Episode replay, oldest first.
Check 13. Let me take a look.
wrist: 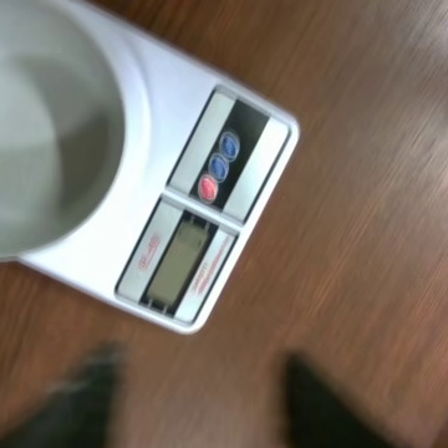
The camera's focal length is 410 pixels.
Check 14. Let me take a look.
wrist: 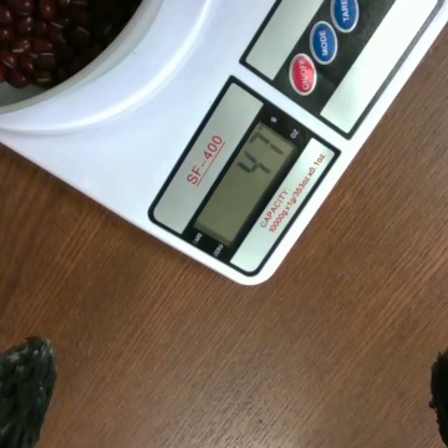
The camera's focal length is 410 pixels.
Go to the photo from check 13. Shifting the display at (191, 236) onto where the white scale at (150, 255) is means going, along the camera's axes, 2.5 centimeters left, 1.1 centimeters down and 0.3 centimeters back.
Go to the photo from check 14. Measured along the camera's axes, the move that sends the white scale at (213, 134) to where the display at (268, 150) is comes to 2.3 centimeters right, 0.6 centimeters down and 0.4 centimeters forward.
